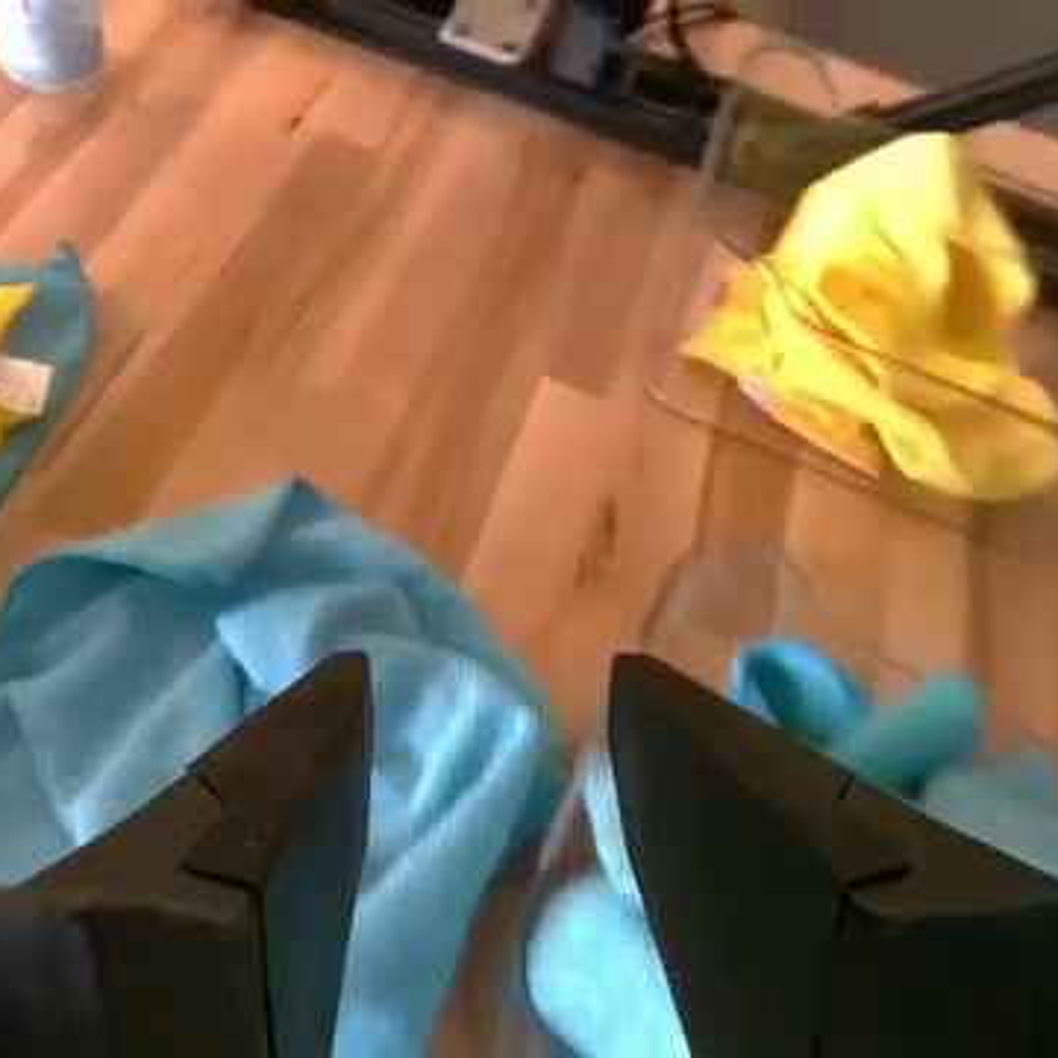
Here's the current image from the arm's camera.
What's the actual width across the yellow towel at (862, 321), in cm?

16.1 cm

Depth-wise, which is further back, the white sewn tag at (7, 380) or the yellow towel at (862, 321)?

The yellow towel

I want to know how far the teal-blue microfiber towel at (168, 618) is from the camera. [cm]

35.0 cm

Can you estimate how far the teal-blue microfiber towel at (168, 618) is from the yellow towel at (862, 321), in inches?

13.5 in

